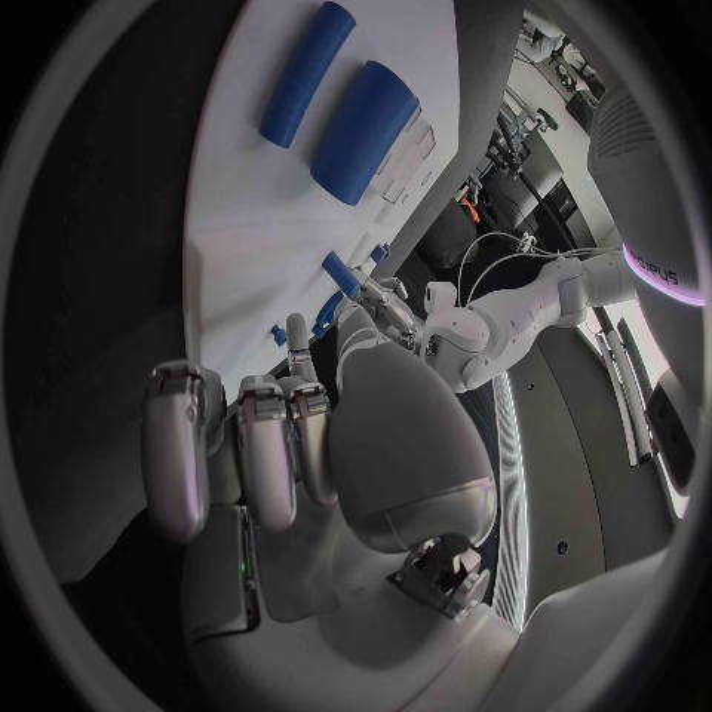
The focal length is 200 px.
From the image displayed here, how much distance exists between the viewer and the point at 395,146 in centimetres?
11.9

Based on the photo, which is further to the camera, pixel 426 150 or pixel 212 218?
pixel 426 150

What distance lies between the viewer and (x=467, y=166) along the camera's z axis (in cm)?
42.7

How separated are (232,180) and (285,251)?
0.056 m

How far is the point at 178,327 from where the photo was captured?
94 mm

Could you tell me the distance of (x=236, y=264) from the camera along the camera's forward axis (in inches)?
3.48

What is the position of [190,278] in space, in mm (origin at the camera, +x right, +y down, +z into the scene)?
(-78, -30, 75)

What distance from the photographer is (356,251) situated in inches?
9.83

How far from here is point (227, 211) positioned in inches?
2.89

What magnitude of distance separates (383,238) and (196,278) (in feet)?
0.940

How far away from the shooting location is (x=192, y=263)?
0.233 feet

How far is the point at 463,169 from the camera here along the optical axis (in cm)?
41.8

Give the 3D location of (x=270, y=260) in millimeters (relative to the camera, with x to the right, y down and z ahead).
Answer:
(-50, -47, 111)

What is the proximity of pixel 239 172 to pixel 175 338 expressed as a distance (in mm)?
89

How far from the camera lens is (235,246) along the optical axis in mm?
81

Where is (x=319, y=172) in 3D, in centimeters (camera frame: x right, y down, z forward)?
(-1.7, -7.6, 8.6)

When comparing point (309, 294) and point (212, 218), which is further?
point (309, 294)

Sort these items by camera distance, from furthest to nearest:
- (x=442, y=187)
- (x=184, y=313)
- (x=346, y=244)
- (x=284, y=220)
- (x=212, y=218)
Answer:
(x=442, y=187) → (x=346, y=244) → (x=284, y=220) → (x=184, y=313) → (x=212, y=218)

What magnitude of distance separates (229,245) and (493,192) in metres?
1.831

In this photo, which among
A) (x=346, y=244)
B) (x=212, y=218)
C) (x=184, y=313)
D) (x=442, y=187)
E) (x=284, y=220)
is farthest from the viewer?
(x=442, y=187)

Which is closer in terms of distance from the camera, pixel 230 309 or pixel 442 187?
pixel 230 309

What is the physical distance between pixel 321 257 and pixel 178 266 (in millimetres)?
119
